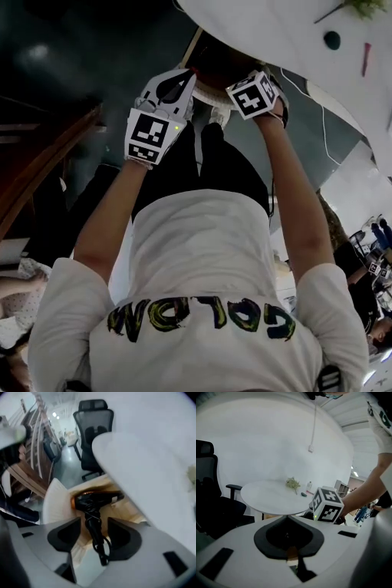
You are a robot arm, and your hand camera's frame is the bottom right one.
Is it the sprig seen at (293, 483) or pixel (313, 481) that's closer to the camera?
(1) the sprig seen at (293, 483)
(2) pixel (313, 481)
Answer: 1
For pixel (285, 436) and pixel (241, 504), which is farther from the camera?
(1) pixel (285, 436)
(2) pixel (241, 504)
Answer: 1
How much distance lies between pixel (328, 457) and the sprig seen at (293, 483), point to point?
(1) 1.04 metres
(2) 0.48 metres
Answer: 1
